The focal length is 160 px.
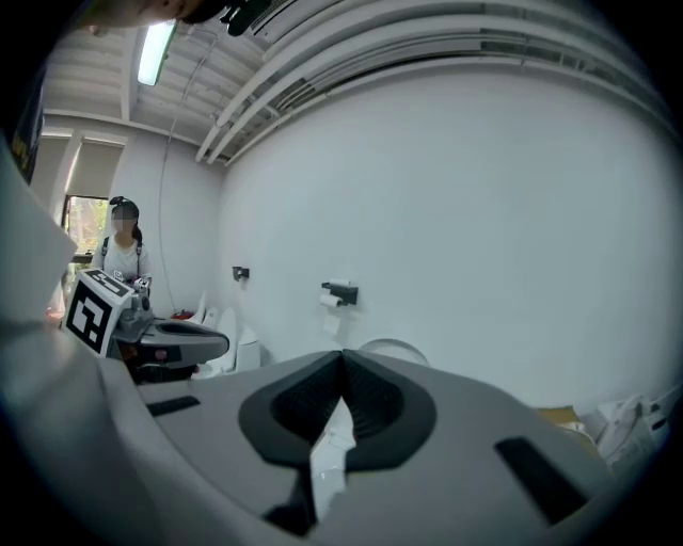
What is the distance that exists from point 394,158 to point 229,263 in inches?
73.52

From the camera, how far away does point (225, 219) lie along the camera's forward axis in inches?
68.08

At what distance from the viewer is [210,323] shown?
1.324 meters

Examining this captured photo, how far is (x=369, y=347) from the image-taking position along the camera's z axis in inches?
22.45

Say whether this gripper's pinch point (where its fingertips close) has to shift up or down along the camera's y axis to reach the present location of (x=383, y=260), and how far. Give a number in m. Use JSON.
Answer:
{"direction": "up", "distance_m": 0.091}

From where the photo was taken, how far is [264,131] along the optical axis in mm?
1196

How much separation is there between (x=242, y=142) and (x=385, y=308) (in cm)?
261.1

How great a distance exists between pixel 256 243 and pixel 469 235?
1460mm

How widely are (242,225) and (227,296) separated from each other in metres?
0.879

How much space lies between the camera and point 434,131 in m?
0.574

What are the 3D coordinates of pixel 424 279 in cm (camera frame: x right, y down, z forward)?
(34.7, 4.7, 63.3)

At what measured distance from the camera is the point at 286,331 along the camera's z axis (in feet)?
3.570

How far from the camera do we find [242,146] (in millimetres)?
1605

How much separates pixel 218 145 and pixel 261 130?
553 millimetres

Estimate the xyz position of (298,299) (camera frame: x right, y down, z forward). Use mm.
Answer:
(-284, 197, 1017)

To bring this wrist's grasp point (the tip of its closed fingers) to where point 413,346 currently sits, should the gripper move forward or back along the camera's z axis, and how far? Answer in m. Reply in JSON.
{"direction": "forward", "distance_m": 0.386}

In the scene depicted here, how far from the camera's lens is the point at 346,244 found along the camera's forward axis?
32.70 inches

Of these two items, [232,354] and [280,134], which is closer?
[232,354]

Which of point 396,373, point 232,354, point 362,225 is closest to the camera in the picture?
point 396,373

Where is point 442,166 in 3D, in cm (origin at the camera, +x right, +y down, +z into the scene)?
(44.8, -45.6, 57.6)

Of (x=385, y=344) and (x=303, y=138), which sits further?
(x=303, y=138)

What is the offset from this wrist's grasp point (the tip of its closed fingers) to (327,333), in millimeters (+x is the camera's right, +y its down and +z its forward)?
(-79, 323, 791)

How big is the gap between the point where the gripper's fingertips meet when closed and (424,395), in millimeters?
68

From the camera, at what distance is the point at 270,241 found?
1.179 m

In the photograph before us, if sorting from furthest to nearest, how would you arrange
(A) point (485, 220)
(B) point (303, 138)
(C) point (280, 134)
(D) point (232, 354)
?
(C) point (280, 134), (B) point (303, 138), (D) point (232, 354), (A) point (485, 220)

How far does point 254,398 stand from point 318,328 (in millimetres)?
941
